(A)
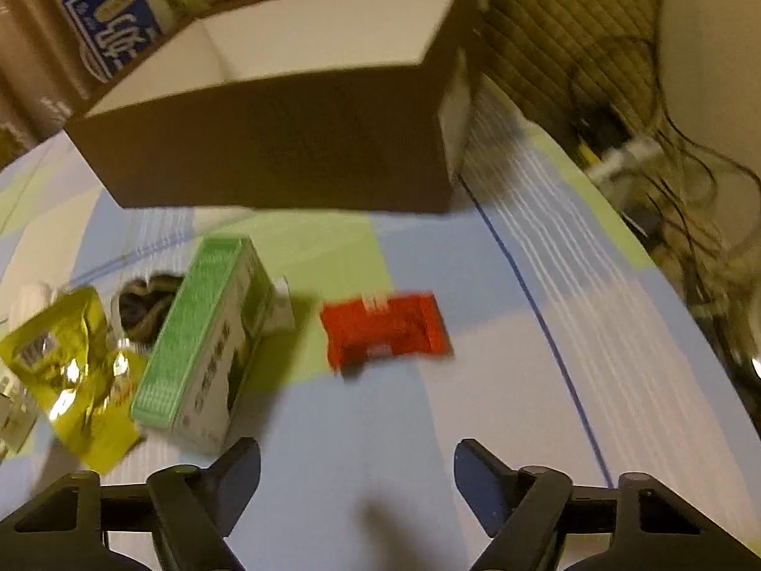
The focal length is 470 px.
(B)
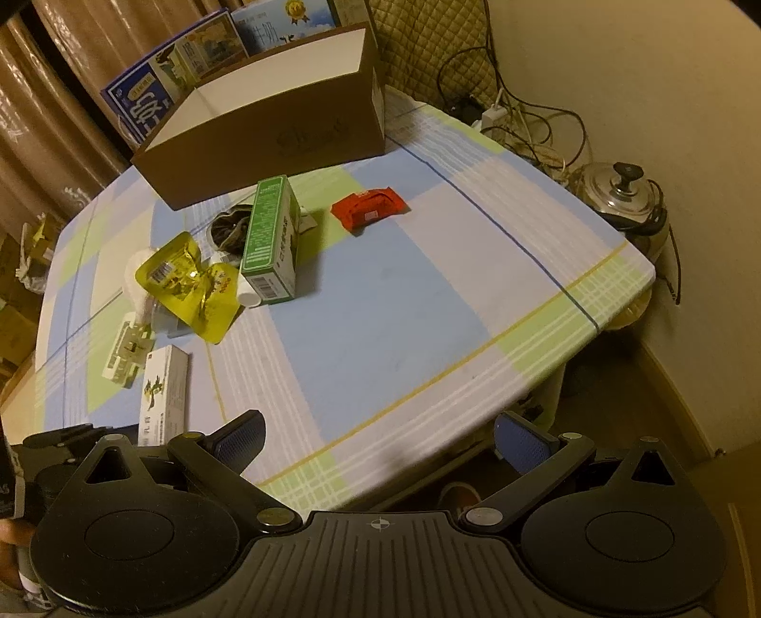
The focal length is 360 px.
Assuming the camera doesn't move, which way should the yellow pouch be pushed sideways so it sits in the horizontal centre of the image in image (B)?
right

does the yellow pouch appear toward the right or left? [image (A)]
left

